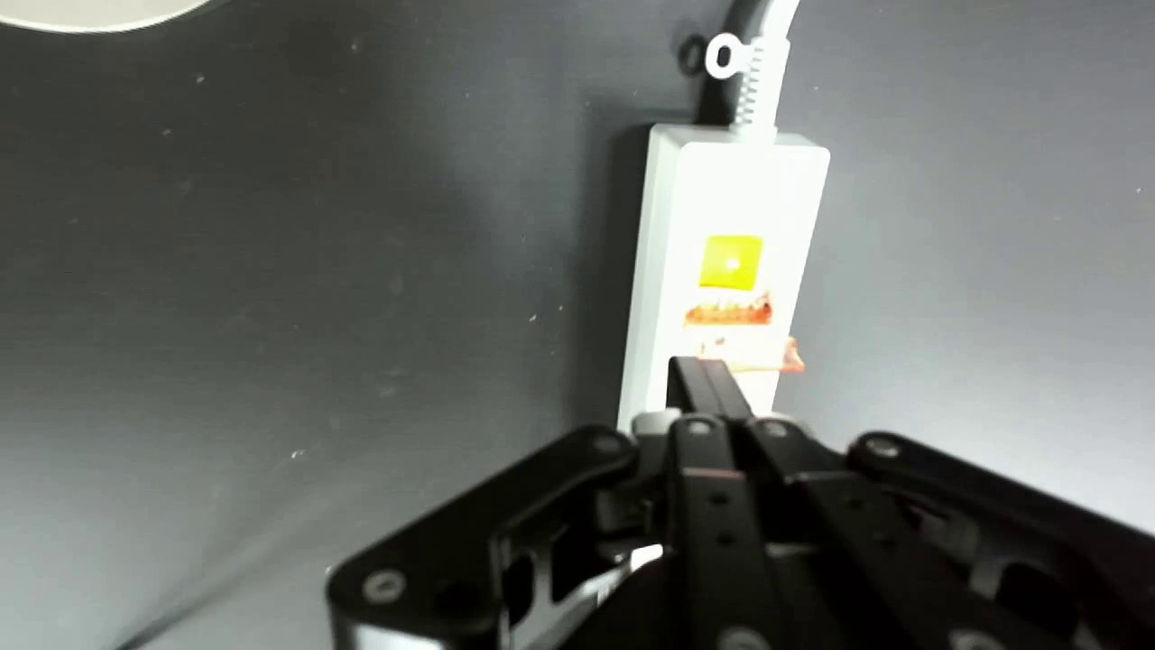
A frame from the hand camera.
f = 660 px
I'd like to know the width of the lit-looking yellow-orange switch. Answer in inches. Roughly 0.8 in.
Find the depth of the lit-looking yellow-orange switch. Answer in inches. Roughly 8.7 in.
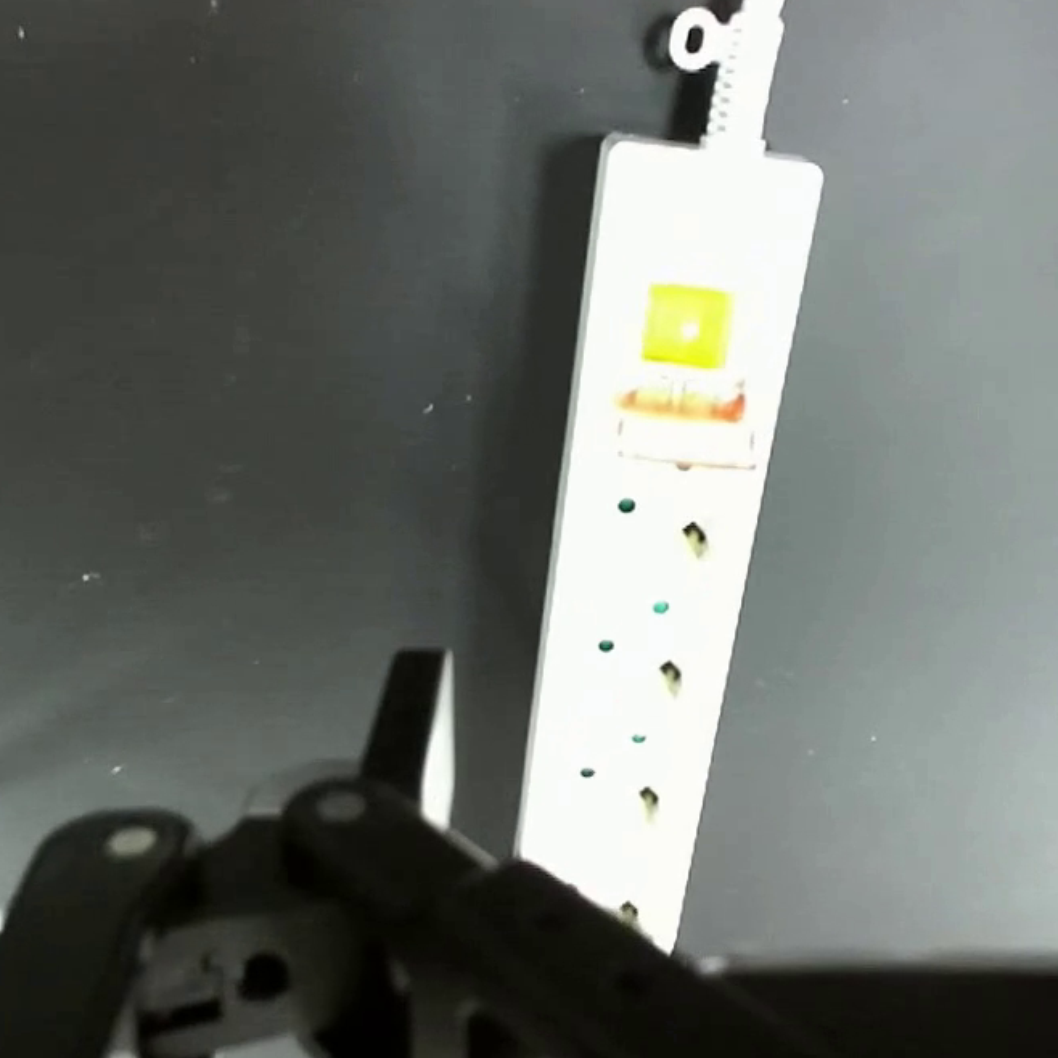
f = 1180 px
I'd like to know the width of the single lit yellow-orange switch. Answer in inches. Roughly 0.8 in.
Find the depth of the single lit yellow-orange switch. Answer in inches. Roughly 11.1 in.
